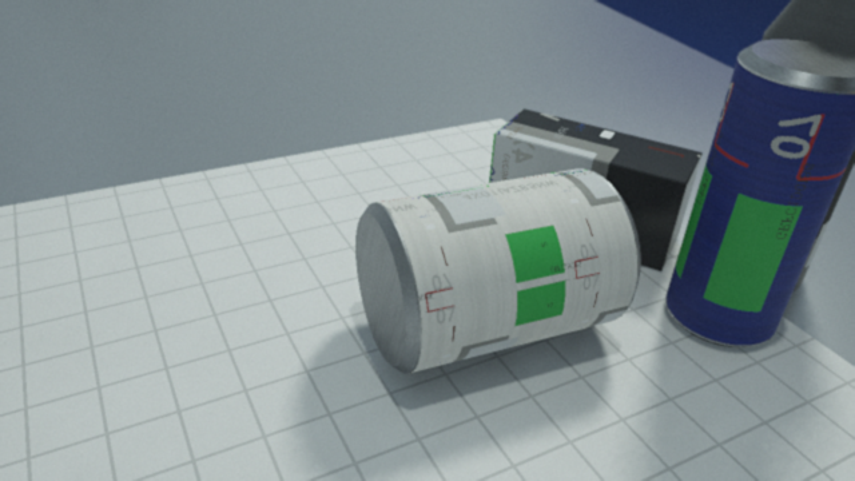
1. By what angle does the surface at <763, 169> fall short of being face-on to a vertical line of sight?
90°.
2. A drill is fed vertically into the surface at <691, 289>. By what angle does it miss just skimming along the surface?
0°.
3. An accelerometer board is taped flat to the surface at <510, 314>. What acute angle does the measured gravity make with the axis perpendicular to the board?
85°.
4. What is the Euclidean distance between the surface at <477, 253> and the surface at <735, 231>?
12 cm.
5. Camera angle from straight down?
57°.
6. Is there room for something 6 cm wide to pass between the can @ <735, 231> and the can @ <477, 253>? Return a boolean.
False
